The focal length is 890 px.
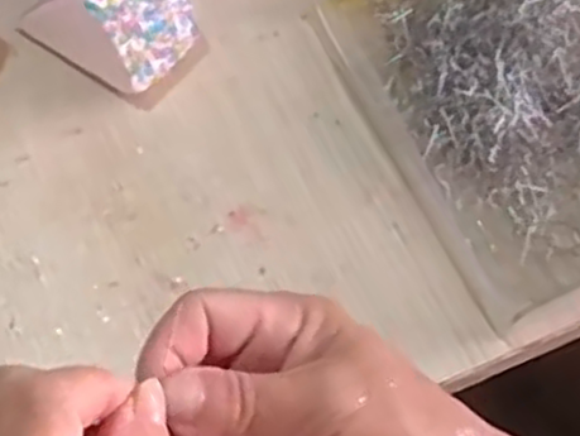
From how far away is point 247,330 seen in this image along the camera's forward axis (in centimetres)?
29.0

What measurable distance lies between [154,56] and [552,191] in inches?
7.93

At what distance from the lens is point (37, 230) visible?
42.3 cm

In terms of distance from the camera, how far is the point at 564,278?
16.24 inches

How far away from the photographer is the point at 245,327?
29.0 cm

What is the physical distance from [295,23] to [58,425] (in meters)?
0.296

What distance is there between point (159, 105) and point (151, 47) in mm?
34

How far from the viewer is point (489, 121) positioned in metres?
0.426

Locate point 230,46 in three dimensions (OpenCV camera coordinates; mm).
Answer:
(-32, -92, 470)

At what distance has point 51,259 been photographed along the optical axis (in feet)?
1.364

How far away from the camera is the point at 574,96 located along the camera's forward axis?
440 mm

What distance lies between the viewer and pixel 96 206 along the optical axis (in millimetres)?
429

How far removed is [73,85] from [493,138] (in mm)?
212

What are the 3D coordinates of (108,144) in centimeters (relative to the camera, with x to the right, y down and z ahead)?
(-9.1, -3.7, 44.2)

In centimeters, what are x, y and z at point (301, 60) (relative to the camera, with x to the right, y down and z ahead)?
(0.6, -8.3, 46.4)

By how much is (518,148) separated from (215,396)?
220mm

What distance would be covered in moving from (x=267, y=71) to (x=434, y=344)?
0.535 feet

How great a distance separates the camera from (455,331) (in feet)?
1.320
